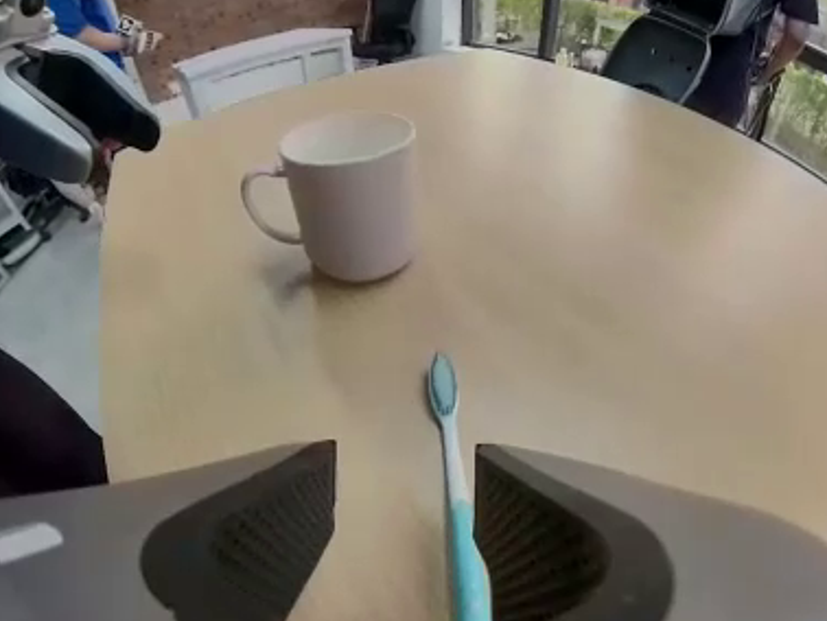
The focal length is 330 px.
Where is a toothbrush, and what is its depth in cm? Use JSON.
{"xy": [469, 580], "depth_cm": 9.8}
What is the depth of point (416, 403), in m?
0.156
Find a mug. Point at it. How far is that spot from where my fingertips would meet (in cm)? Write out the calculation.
Where the fingertips would meet: pixel (386, 440), depth ≈ 10.7 cm
Mug: pixel (348, 169), depth ≈ 16.0 cm
Ahead = object depth - fingertip depth = 16.0 - 10.7 = 5.3 cm
Right of the fingertips ≈ -2.3 cm
Down from the fingertips ≈ -11.2 cm
Total distance = sqrt(ahead^2 + right^2 + down^2) = sqrt(5.3^2 + (-2.3)^2 + (-11.2)^2) = 12.6 cm
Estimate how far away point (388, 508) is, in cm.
12.3
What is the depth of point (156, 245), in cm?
25.7
